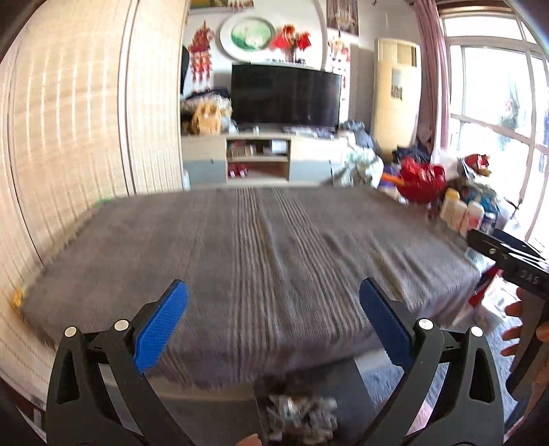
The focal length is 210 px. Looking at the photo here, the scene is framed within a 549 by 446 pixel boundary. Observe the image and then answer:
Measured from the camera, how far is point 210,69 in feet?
5.214

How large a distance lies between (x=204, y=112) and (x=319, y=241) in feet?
4.919

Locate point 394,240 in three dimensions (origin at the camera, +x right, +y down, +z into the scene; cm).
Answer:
(27.3, 4.4, 42.5)

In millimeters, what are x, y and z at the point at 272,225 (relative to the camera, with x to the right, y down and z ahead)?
(-6, 10, 464)

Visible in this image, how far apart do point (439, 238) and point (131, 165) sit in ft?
3.417

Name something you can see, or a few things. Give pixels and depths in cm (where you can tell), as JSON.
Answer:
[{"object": "red basket", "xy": [419, 184], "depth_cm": 57.7}, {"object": "slatted screen", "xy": [69, 137]}, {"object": "dark bin", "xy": [347, 384], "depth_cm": 28.3}, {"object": "grey plaid tablecloth", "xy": [257, 260], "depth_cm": 36.0}, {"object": "TV", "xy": [286, 96], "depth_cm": 171.5}]

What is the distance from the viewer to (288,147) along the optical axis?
1.610 meters

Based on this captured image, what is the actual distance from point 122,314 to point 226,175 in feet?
4.941

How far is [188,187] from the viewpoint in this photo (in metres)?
1.412

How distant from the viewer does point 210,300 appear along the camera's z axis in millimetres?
276

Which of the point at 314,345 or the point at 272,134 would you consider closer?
the point at 314,345

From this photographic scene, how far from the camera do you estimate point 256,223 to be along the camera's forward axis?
18.58 inches

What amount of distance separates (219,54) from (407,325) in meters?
2.279

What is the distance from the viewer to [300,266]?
35.1cm

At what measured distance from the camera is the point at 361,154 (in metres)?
1.762

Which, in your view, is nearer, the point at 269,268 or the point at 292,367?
the point at 292,367

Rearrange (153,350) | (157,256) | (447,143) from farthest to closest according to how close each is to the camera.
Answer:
1. (447,143)
2. (157,256)
3. (153,350)

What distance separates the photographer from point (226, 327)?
0.782 feet
